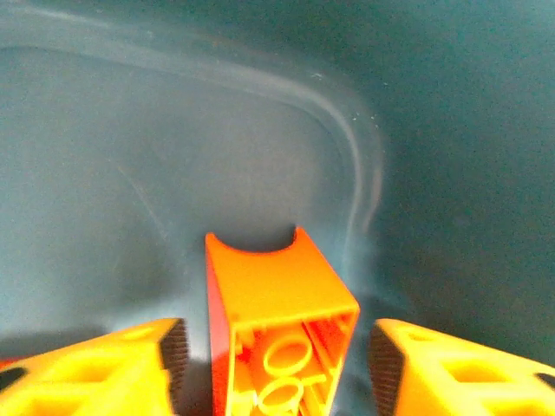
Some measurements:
Estimate how far from the lens the spot at pixel x=376, y=204 is. Report lengths in centimetres. Tell me briefly. -> Roughly 11.7 cm from the viewpoint.
What's the z-distance of the spot at pixel x=212, y=345 from the camera (centimetres)? Tell me briefly. -> Roughly 10.3 cm from the viewpoint.
distance from camera to the spot at pixel x=25, y=128 (centimetres)? Tell me briefly. -> I'd say 8.4 cm.
Of the two, the spot at pixel x=352, y=236 and the spot at pixel x=370, y=363, which one is farther back? Tell me briefly. -> The spot at pixel x=352, y=236, by depth.
Give me the depth of the spot at pixel x=50, y=195. Report lengths in centimetres. Tell me briefly. -> Somewhere near 8.8 cm.
From where this photo was taken, how far away is the spot at pixel x=101, y=257 (centimetres)? Tell me briefly. -> Around 9.5 cm.
For the log: distance between the spot at pixel x=352, y=236 and the spot at pixel x=376, y=204 (centimetres)? Tell me briefly. -> Estimated: 1.4 cm.
